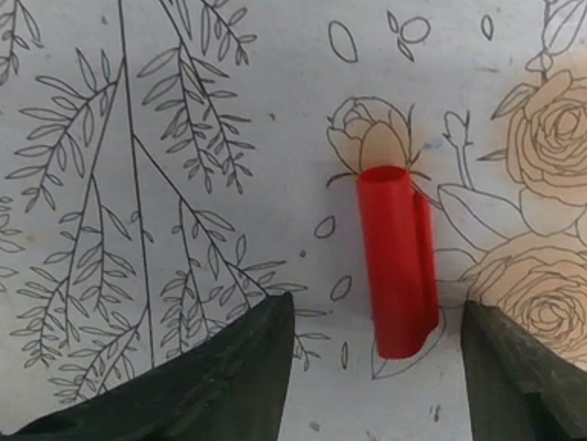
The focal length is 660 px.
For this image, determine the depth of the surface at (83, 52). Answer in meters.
Roughly 0.136 meters
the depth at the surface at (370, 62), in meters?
Roughly 0.126 meters
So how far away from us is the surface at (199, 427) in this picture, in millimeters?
Roughly 81 millimeters
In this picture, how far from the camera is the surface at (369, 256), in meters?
Roughly 0.137 meters
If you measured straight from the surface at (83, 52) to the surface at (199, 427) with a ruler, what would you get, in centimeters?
Roughly 8.5 centimeters
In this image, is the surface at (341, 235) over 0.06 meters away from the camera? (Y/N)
Y
